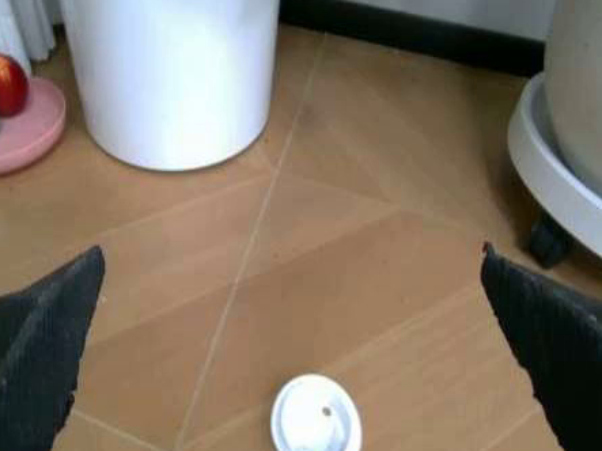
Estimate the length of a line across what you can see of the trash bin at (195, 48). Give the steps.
Physical size ≈ 31.6 cm
Edges: (71, 48), (273, 48)
Size in the image = 273 - 71 = 202 px
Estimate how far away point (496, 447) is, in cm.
48.2
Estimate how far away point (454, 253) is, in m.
0.646
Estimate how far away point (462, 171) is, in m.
0.754
